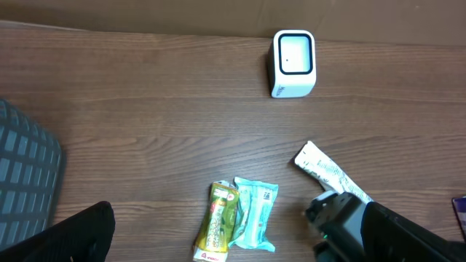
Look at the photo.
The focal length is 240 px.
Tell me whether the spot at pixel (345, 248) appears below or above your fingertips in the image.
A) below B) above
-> A
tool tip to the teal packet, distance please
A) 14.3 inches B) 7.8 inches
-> A
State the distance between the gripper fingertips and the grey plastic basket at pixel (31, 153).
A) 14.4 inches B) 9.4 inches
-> A
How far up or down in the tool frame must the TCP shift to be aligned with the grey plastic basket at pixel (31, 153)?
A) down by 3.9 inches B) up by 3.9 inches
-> A
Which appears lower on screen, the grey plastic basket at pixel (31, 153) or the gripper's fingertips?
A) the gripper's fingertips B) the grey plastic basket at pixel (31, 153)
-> A
